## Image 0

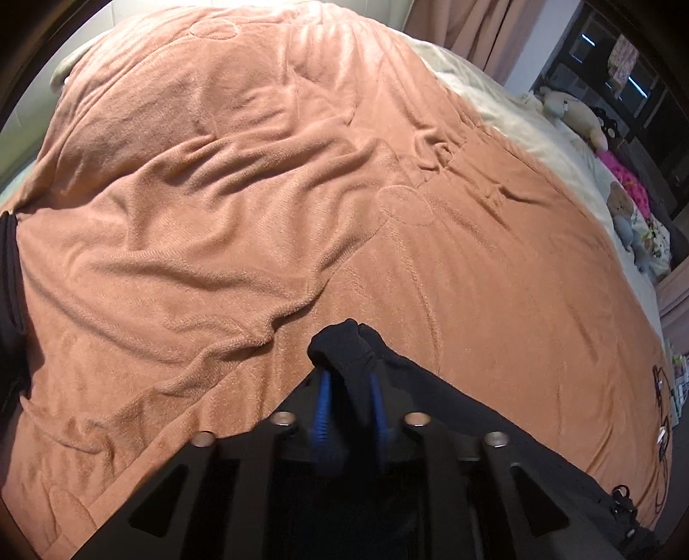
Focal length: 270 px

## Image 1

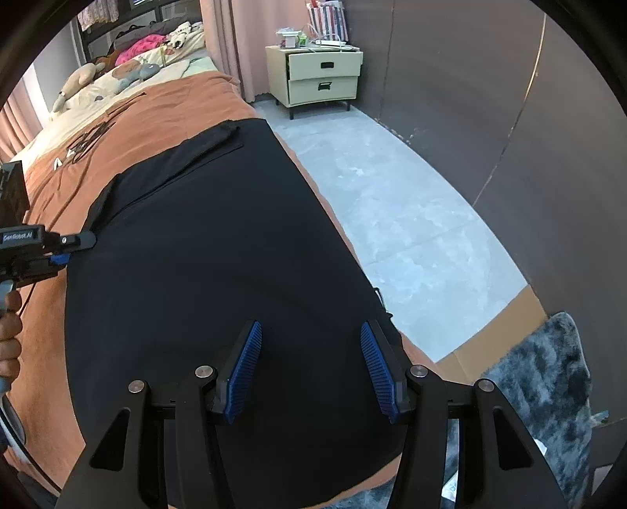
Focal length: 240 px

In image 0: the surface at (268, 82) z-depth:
19cm.
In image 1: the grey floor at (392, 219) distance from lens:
86cm.
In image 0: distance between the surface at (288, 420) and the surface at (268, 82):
28cm.
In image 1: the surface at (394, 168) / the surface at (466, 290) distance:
62cm.
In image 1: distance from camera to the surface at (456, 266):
74cm.
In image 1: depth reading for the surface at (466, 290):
69cm.
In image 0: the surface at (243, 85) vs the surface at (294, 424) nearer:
The surface at (294, 424).
